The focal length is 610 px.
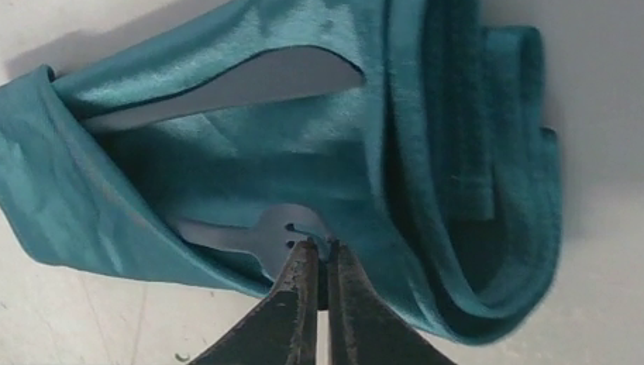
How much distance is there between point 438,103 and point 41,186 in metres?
0.19

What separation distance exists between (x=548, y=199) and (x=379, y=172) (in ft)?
0.13

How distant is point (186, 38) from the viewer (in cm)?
18.7

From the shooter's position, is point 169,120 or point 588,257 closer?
point 588,257

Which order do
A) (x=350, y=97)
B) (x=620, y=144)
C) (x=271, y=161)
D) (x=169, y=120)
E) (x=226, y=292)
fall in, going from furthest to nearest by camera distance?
(x=226, y=292)
(x=169, y=120)
(x=271, y=161)
(x=350, y=97)
(x=620, y=144)

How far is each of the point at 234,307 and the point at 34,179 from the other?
0.337 ft

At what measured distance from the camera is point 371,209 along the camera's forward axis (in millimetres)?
160

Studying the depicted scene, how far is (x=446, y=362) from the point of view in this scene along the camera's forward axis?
7.7 cm

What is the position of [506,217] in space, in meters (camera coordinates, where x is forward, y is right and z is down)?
(0.146, 0.045, 0.009)

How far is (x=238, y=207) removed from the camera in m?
0.20

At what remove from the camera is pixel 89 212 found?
24.5 cm

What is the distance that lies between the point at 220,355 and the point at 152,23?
0.544 ft

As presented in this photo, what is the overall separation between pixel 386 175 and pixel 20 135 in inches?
7.03

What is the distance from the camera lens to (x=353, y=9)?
13.9cm

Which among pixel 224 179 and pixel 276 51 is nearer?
pixel 276 51

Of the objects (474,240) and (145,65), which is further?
(145,65)

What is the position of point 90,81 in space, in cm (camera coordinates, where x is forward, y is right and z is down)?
(22.1, -8.4, -3.7)

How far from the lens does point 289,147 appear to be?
0.589 feet

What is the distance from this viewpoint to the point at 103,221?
242 millimetres

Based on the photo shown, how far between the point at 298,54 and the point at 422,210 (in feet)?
0.17

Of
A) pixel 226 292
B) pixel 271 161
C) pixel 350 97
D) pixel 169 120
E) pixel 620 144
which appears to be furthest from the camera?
pixel 226 292

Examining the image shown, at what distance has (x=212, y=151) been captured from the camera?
0.20 meters

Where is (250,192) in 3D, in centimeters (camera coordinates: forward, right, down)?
(19.6, -2.3, 0.3)
